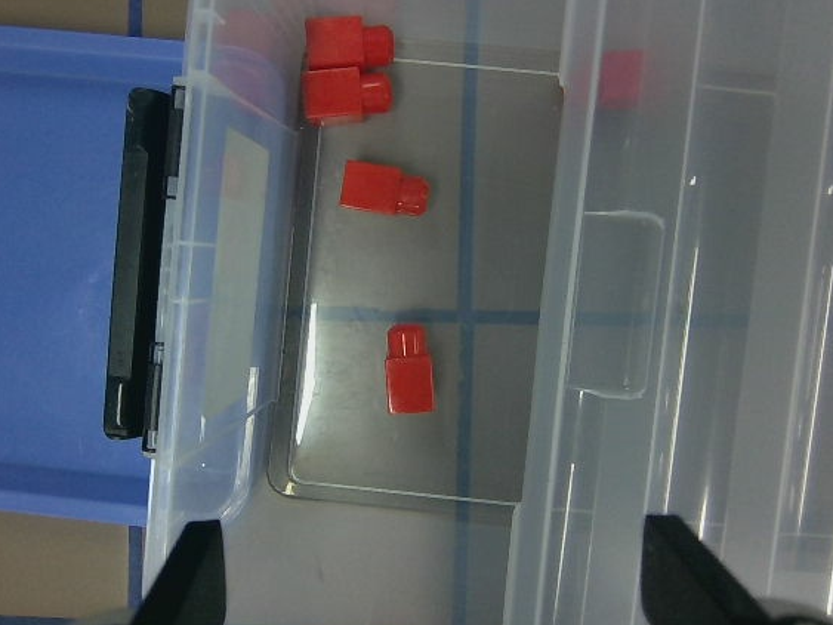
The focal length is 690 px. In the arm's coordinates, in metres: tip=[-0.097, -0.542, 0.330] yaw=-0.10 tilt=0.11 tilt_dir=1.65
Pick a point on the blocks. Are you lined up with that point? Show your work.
Blocks: at (409, 366)
Going straight down, the gripper lands at: (407, 371)
Error right in the picture: about 0.002 m
Error up in the picture: about 0.002 m
Picture right, in the arm's axes = (cos(yaw), sin(yaw)) = (cos(-0.10), sin(-0.10)) = (0.995, -0.100)
Picture up, in the arm's axes = (-sin(yaw), cos(yaw)) = (0.100, 0.995)
Move = error right * picture right + error up * picture up = 0.002 * (0.995, -0.100) + 0.002 * (0.100, 0.995) = (0.002, 0.002) m
Target = tip + move = (-0.097, -0.542) + (0.002, 0.002) = (-0.095, -0.540) m
Distance to move = sqrt(0.002^2 + 0.002^2) = 0.003 m
Lined up (within 0.02 m)? 0.003 < 0.02, so yes
